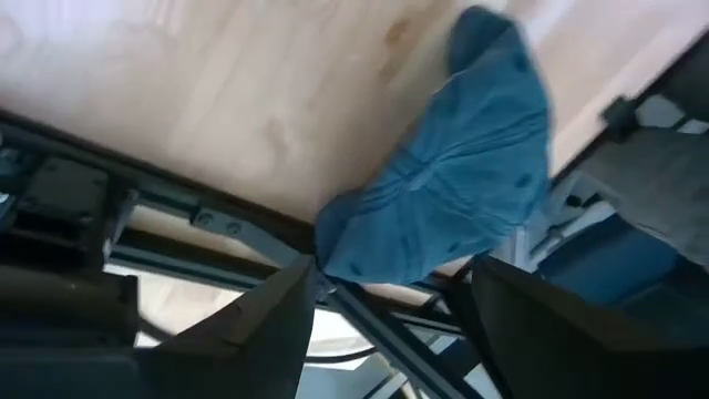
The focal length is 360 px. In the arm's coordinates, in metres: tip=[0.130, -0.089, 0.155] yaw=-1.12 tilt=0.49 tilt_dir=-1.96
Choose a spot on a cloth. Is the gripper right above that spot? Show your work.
Cloth: at (459, 187)
Spot straight below the gripper: (286, 75)
Error right in the image ≈ 0.074 m
Error up in the image ≈ -0.039 m
Image right, in the arm's axes = (cos(yaw), sin(yaw)) = (cos(-1.12), sin(-1.12)) = (0.436, -0.900)
Image up, in the arm's axes = (-sin(yaw), cos(yaw)) = (0.900, 0.436)
Move = error right × image right + error up × image up = 0.074 × (0.436, -0.900) + (-0.039) × (0.900, 0.436) = (-0.003, -0.084) m
Goal = tip + move = (0.130, -0.089) + (-0.003, -0.084) = (0.127, -0.173) m
Length of the move = √((-0.003)² + (-0.084)²) = 0.084 m
Lined up (within 0.02 m)? 0.084 ≥ 0.02, so no
